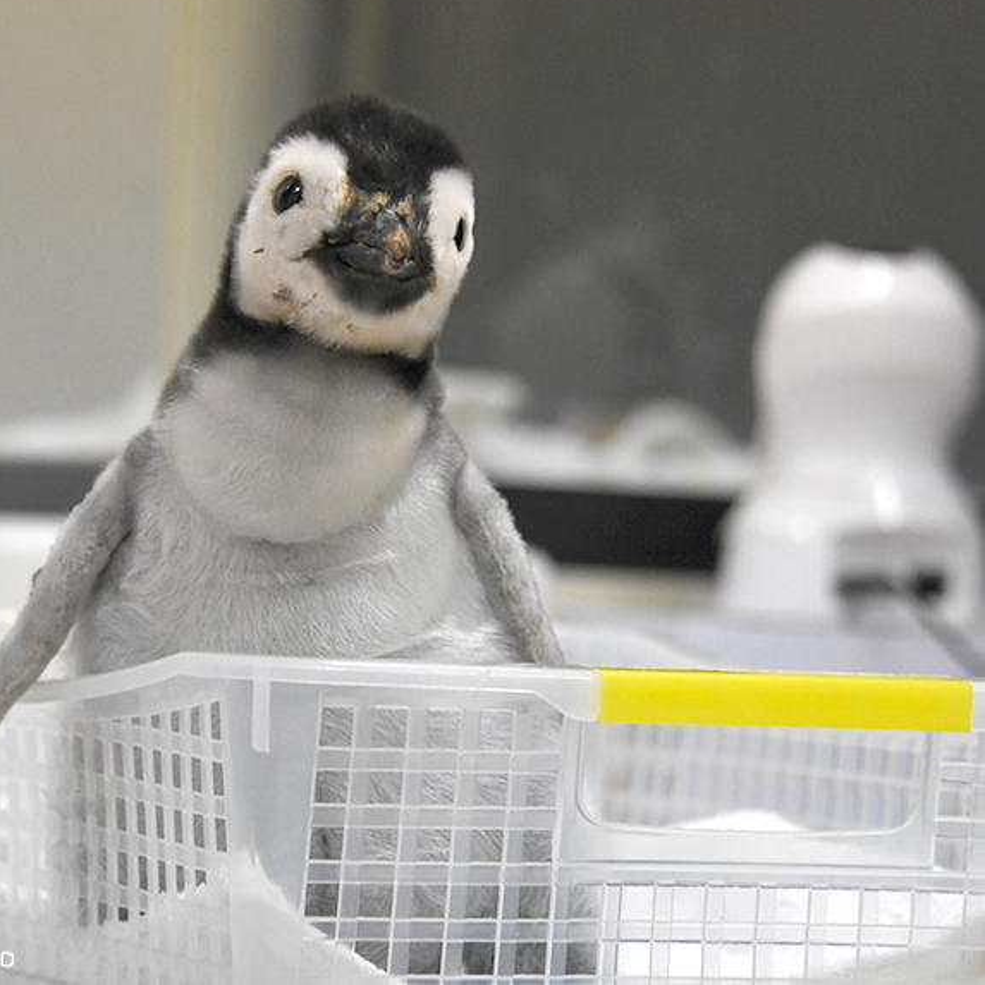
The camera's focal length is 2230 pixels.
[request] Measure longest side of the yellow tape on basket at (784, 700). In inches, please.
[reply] From one end to the other, the yellow tape on basket at (784, 700) is roughly 3.8 inches.
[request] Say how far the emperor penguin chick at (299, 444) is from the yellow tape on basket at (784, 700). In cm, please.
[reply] Going straight from the emperor penguin chick at (299, 444) to the yellow tape on basket at (784, 700) covers 15.7 centimetres.
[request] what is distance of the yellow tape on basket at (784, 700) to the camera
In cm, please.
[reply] From where the picture was taken, the yellow tape on basket at (784, 700) is about 59.1 centimetres away.
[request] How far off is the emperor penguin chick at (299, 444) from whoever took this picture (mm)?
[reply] The emperor penguin chick at (299, 444) sits 650 millimetres from the camera.
